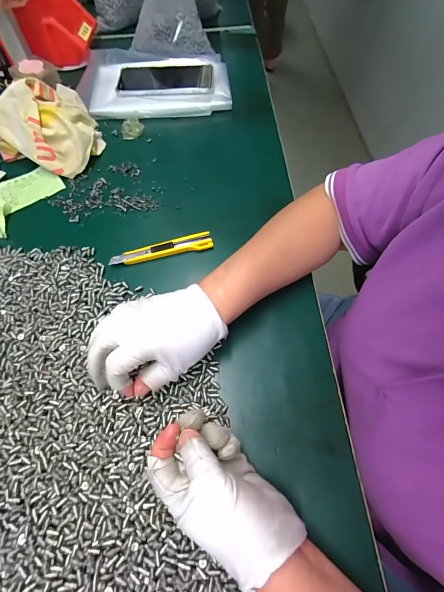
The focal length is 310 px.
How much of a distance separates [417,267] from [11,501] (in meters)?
0.397

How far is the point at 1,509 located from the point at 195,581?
0.564 feet

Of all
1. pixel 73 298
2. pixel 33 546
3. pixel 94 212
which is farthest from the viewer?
pixel 94 212

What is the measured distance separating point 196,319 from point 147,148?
0.339m

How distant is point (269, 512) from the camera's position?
0.699 feet

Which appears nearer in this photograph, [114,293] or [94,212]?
[114,293]

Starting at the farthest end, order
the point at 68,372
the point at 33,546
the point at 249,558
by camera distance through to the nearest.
the point at 68,372, the point at 33,546, the point at 249,558

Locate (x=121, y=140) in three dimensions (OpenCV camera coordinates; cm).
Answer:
(-16.4, -25.3, 49.4)

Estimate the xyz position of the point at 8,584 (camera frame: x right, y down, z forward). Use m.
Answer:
(-0.164, 0.221, 0.239)

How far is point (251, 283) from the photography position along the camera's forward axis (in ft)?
1.011

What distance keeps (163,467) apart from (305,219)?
27.7cm

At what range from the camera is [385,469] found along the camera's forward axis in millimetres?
248

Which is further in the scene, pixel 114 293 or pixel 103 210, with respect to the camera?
pixel 103 210

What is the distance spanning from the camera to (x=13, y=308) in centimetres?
35.5

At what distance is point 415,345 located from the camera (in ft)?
0.823

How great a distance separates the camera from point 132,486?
27.1cm

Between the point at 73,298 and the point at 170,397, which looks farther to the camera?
the point at 73,298

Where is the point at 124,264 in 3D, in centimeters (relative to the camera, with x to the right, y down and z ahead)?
(-12.2, -4.0, 38.5)

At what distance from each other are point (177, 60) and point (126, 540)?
691 mm

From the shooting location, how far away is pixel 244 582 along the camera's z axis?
0.199m

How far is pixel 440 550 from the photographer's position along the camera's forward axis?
21.1 cm

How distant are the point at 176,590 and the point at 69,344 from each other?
0.778ft

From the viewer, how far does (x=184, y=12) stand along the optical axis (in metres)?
0.530
